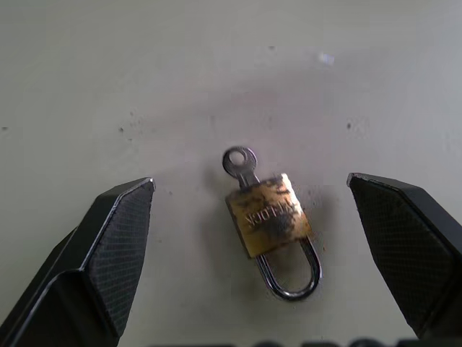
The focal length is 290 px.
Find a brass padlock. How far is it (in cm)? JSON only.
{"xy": [268, 216], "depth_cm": 9.4}
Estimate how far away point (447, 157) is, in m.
0.117
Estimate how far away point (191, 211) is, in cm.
10.5
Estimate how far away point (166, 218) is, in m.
0.104
